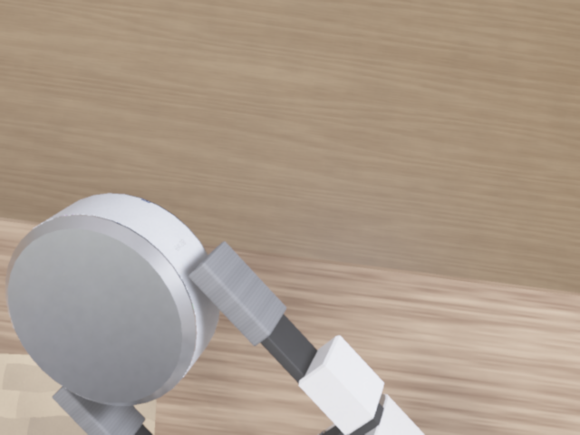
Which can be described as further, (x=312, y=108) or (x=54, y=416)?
(x=312, y=108)

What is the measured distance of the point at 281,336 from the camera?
0.308 metres

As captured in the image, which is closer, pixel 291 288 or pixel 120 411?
pixel 120 411

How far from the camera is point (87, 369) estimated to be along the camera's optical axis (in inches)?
12.70

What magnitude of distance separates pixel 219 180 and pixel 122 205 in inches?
42.06

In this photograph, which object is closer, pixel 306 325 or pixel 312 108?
pixel 306 325

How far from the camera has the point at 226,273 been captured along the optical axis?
0.303 m

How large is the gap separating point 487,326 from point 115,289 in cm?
22.4

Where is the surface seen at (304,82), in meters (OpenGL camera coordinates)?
(0.027, 0.243, -1.412)

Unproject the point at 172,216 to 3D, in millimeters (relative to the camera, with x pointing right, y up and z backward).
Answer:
(-48, 1, -320)

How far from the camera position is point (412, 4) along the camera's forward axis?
1.444 m

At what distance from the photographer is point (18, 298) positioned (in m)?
0.320

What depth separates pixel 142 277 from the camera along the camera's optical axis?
29.9cm

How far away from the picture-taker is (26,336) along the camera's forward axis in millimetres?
326

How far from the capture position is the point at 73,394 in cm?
33.9

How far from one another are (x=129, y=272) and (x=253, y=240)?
1066 mm

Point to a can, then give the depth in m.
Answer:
(111, 299), 0.307 m

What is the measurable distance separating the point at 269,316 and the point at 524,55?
4.133ft
